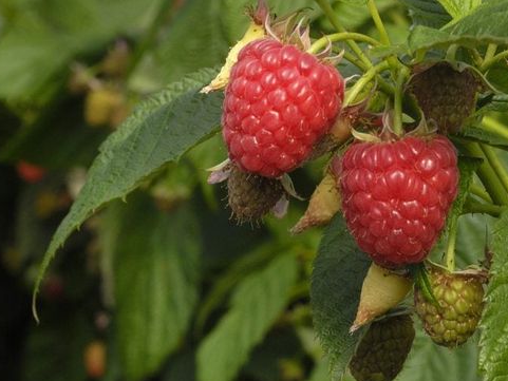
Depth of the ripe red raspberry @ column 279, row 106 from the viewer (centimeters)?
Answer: 28.6 cm
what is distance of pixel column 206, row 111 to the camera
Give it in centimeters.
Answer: 31.7 cm
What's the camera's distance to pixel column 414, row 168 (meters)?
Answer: 0.285 m
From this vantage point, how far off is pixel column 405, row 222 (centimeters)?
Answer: 28.6 cm
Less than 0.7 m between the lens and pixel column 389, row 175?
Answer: yep
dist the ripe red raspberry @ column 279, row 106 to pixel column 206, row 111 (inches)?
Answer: 1.3 in
